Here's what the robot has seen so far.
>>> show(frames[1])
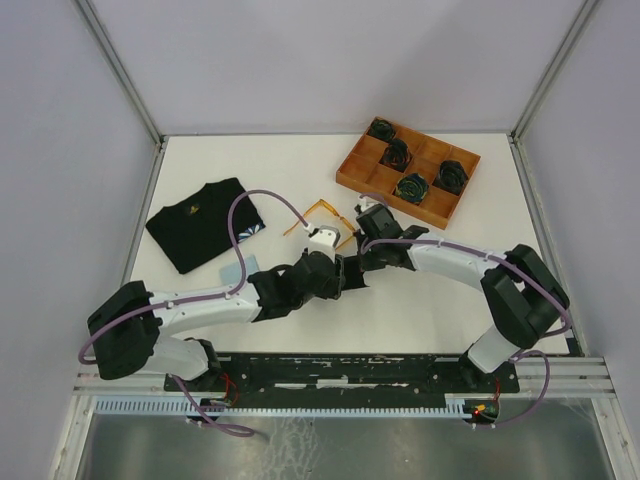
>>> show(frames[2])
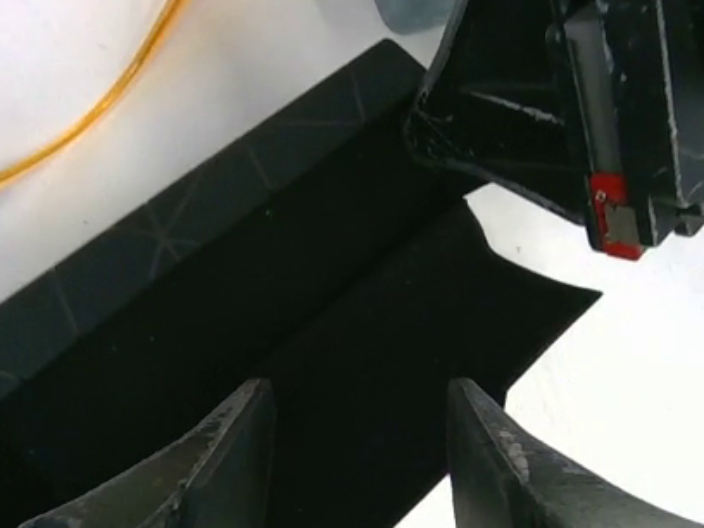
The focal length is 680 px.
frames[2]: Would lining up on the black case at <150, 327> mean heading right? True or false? False.
